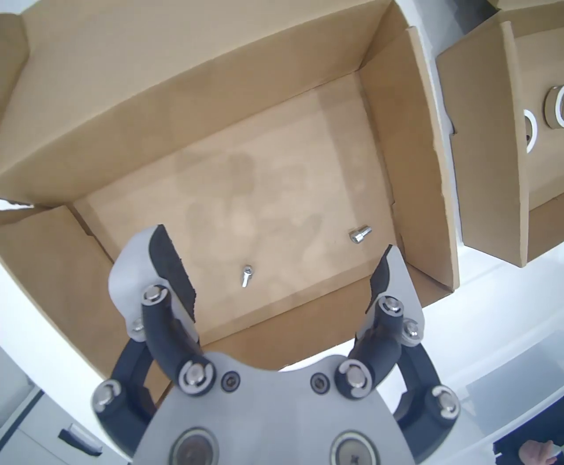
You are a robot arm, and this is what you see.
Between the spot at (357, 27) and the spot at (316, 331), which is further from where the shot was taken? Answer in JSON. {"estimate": "spot at (316, 331)"}
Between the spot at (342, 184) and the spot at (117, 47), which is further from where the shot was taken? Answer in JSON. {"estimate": "spot at (342, 184)"}
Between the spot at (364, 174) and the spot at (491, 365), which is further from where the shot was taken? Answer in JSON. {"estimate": "spot at (491, 365)"}
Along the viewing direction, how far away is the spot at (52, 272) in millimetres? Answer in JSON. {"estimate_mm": 158}
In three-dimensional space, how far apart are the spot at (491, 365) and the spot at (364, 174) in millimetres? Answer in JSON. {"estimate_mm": 433}
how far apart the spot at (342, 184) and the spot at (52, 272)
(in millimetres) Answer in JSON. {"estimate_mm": 264}
